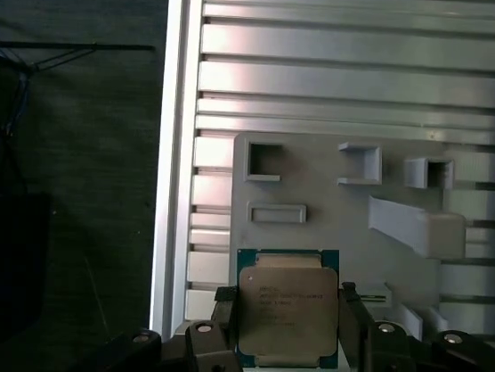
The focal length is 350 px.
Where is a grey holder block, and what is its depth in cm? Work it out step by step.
Pixel: (434, 235)
Edge pixels: (412, 249), (420, 209)
Apparent size = √((420 − 412)² + (249 − 209)²) = 41 px
True size ≈ 2.8 cm
Distance = focal length × true size / apparent size = 350 × 2.8 / 41 = 23.9 cm
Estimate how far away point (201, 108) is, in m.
0.37
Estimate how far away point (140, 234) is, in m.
1.21
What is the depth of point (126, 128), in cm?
122.6
